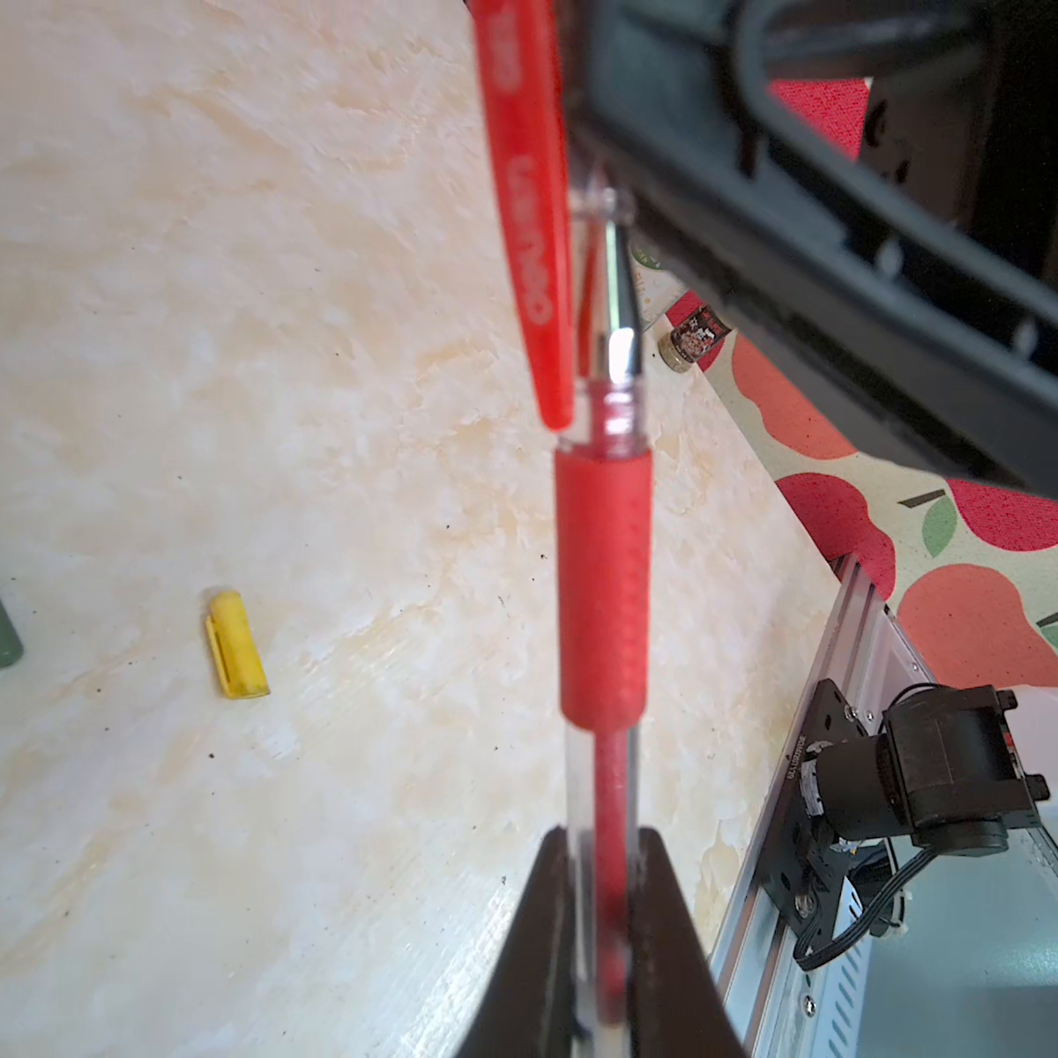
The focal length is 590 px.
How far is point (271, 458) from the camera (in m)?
0.284
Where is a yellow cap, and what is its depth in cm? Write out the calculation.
Position in the image: (227, 614)
Edge pixels: (217, 595), (248, 697)
Span in pixels = sqrt((248 - 217)^2 + (697 - 595)^2) = 107 px
Real span: about 4.0 cm
Distance = focal length * real span / span in pixels = 590 * 4.0 / 107 = 22.1 cm
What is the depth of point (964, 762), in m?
0.359
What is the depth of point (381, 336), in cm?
35.9
